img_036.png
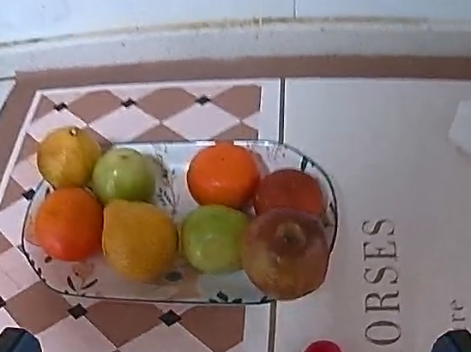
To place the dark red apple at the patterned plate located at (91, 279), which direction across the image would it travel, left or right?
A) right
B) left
B

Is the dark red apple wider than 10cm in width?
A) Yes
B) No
B

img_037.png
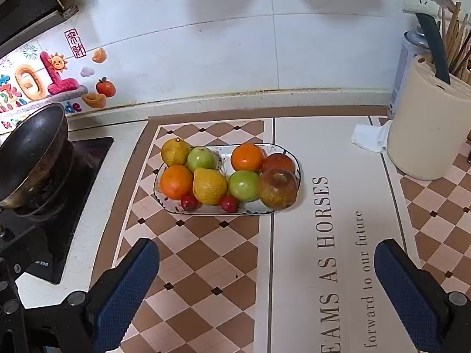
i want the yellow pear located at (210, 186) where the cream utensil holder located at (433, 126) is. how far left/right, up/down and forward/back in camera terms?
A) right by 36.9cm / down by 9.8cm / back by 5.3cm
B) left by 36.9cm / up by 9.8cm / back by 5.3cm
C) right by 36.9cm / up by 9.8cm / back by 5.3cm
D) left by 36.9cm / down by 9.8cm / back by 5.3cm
C

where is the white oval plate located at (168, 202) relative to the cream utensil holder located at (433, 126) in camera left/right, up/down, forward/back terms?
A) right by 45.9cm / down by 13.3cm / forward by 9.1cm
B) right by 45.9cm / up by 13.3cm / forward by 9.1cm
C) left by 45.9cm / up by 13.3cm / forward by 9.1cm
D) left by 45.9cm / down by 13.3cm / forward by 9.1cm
D

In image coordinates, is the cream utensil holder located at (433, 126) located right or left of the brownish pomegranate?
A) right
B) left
A

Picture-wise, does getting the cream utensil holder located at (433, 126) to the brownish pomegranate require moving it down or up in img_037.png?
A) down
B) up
A

